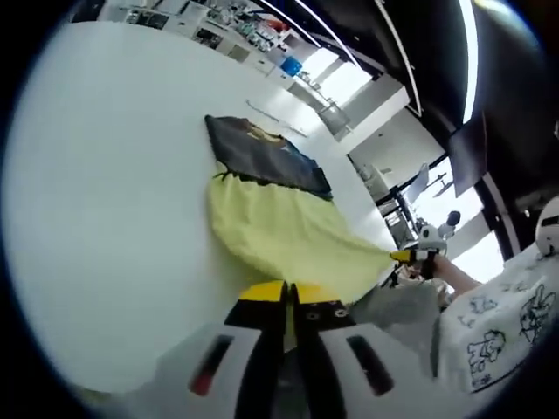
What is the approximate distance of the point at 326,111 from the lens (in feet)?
9.48

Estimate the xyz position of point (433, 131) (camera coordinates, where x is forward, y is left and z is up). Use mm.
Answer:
(3667, -4107, 2062)

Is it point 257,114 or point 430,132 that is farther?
point 430,132

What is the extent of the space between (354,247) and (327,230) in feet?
0.23

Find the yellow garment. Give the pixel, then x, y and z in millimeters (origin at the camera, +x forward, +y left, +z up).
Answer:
(279, 231), at (270, 12, -40)

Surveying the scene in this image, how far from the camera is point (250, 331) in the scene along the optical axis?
61 millimetres

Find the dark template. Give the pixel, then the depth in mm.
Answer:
[266, 157], 367 mm

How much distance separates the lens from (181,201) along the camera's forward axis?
0.20 metres

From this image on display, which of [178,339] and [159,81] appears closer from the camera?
[178,339]

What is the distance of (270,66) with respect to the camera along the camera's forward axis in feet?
6.35

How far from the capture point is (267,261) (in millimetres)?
212

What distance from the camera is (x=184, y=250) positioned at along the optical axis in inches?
6.69

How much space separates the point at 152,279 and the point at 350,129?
430.1cm

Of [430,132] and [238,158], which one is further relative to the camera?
[430,132]

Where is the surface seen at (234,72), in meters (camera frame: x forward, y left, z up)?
(0.597, 0.220, 0.544)

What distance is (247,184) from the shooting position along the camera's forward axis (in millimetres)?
282

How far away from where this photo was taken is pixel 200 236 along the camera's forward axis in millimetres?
192

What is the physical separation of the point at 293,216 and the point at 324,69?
729.0 cm

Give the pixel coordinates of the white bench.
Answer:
(105, 218)

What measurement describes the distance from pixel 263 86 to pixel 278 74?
6.016 feet
